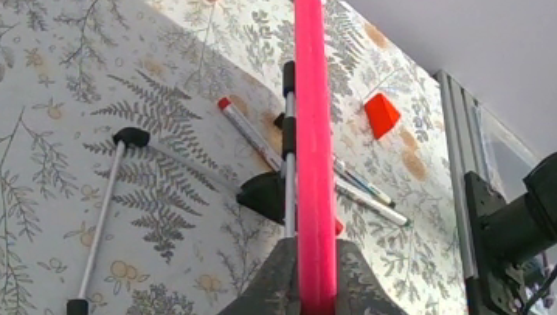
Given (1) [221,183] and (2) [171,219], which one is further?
(1) [221,183]

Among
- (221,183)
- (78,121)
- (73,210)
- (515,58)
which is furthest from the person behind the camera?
(515,58)

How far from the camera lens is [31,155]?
39.0cm

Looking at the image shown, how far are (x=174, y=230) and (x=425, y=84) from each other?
53.8 cm

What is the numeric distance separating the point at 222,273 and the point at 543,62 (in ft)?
2.203

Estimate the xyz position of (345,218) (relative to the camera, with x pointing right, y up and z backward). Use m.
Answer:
(0.058, -0.052, -0.565)

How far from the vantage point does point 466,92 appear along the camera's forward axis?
0.963 metres

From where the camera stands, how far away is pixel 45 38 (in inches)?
17.91

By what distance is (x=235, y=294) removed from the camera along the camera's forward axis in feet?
1.416

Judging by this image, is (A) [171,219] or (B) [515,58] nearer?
(A) [171,219]

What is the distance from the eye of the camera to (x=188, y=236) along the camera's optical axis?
43.4 cm

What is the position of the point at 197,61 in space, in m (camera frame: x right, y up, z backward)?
(-0.065, 0.078, -0.556)

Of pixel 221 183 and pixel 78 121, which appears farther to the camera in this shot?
pixel 221 183

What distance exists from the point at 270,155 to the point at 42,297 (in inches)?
9.37

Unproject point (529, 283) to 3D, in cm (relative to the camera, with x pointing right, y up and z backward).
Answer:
(27.9, -13.9, -71.6)

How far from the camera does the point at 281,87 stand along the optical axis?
0.621 meters

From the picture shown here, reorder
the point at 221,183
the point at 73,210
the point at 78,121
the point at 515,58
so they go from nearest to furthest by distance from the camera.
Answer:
1. the point at 73,210
2. the point at 78,121
3. the point at 221,183
4. the point at 515,58

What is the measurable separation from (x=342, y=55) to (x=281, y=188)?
303mm

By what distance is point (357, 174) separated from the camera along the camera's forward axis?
2.029 feet

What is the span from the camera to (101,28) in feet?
1.634

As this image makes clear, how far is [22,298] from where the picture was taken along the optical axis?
0.336 meters

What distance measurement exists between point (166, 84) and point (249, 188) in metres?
0.102

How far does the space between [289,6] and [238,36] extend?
134 mm
